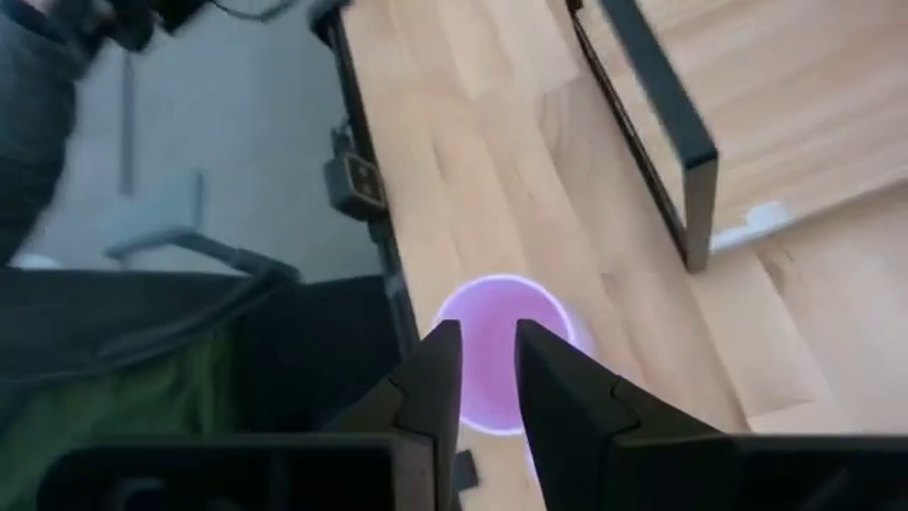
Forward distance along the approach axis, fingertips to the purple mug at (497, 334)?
It's 0.193m.
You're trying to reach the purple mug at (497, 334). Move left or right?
My answer: right.
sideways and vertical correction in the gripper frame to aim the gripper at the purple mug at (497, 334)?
It's 0.021m right and 0.109m down in the gripper's frame.
